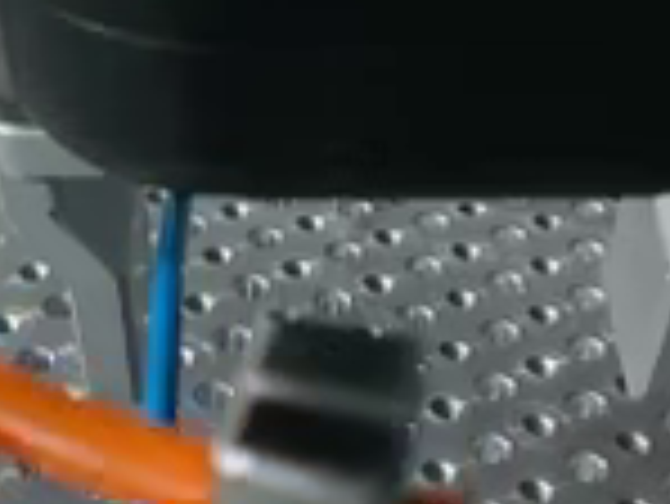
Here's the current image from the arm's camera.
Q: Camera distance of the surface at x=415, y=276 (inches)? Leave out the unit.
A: 13.1
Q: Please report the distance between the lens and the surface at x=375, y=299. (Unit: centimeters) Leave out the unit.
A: 32.5
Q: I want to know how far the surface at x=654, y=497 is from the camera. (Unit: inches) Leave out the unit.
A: 11.1
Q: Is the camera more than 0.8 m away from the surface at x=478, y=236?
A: no
